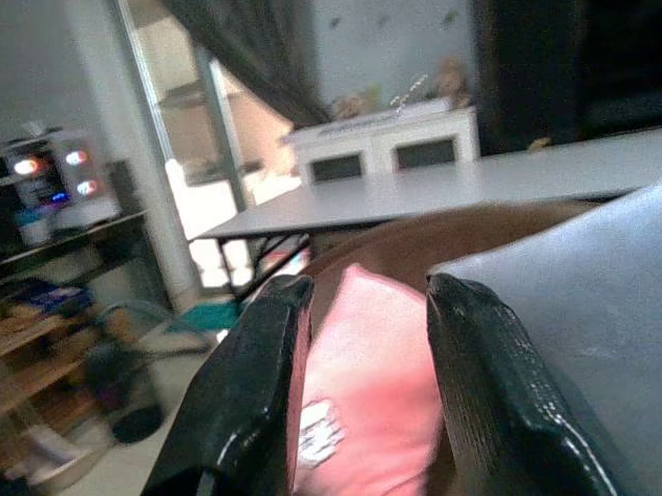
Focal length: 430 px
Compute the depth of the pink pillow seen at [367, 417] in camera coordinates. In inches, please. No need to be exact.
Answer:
23
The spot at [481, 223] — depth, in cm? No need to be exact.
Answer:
82
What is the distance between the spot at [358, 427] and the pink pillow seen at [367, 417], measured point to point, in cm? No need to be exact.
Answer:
2
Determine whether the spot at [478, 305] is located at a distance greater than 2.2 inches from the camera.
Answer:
Yes.
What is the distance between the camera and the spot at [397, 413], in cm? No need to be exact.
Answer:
60
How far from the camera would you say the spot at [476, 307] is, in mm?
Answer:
75
